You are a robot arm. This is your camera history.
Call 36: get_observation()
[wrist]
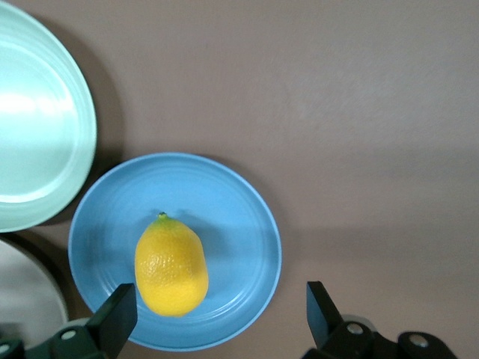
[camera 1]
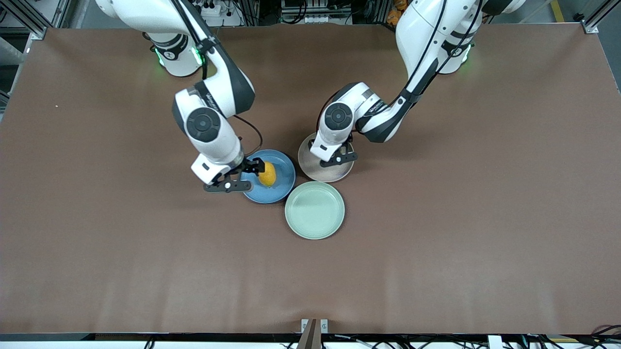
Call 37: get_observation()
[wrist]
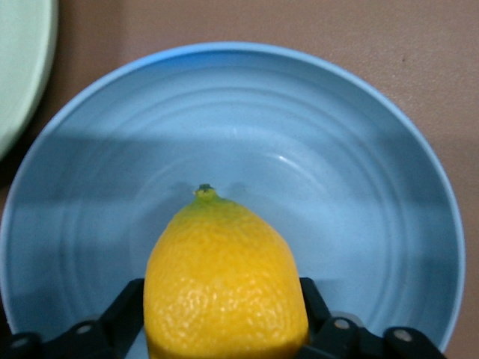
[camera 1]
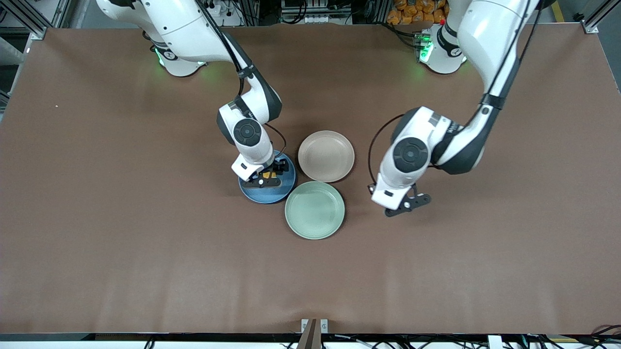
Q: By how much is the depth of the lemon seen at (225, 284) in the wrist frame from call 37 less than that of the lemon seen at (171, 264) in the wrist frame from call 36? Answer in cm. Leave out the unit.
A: 14.3
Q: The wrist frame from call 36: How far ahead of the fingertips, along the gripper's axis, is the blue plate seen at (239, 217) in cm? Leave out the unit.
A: 11.2
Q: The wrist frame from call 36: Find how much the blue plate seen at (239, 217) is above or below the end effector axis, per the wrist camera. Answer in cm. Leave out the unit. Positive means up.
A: +1.2
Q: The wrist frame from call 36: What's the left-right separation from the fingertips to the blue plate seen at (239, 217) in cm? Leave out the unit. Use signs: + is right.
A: +1.1
